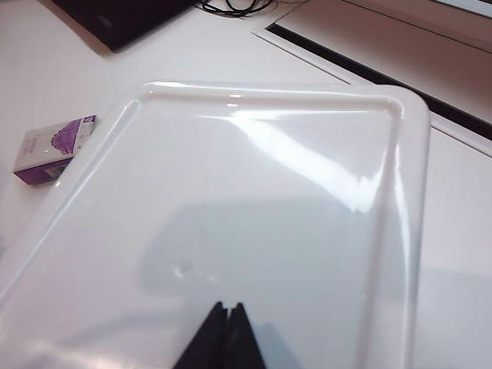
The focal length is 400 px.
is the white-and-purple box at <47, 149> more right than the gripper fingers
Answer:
No
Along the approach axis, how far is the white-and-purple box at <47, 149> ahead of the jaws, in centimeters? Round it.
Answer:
27 centimeters
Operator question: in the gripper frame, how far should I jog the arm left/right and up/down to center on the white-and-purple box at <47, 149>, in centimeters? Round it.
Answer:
21 centimeters to the left, then 11 centimeters down
